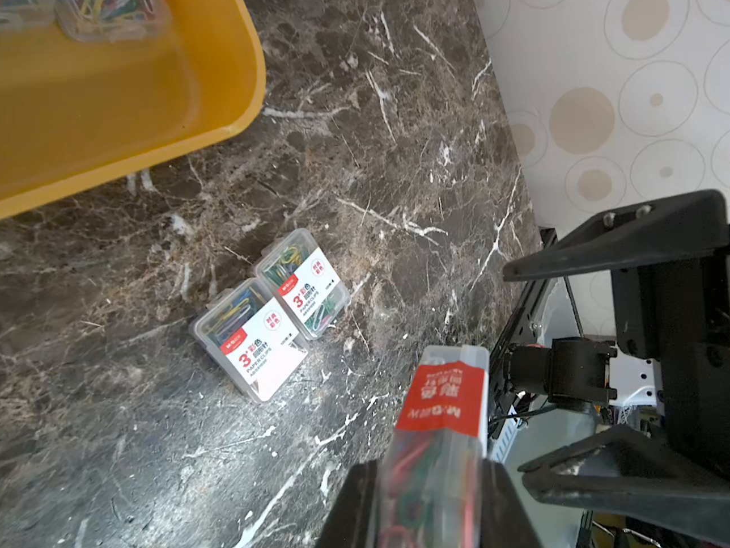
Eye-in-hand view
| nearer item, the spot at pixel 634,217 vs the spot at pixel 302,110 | the spot at pixel 634,217 |
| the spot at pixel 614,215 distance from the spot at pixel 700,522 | 120 mm |
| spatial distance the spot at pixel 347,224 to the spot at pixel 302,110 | 99 mm |
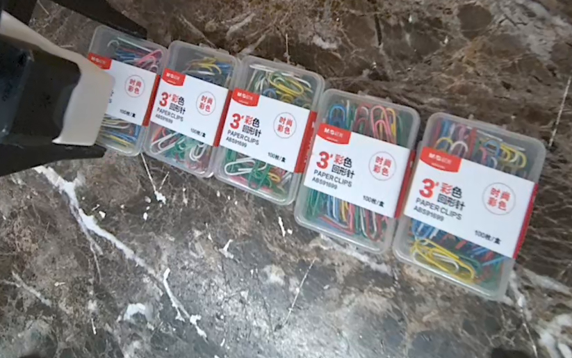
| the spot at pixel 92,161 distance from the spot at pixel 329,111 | 191 mm |
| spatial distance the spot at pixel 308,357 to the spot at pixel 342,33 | 173 mm |
